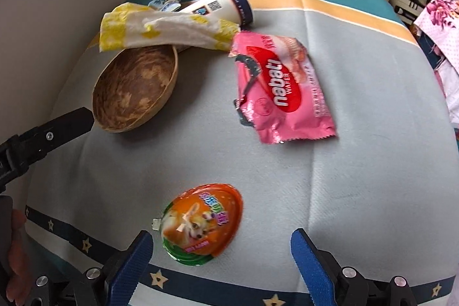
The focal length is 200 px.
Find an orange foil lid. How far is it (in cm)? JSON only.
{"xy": [199, 224], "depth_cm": 12.4}
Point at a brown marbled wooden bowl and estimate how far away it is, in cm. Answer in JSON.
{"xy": [135, 85], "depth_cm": 18.8}
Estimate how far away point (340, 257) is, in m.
0.120
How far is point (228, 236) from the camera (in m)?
0.135
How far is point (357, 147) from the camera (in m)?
0.133
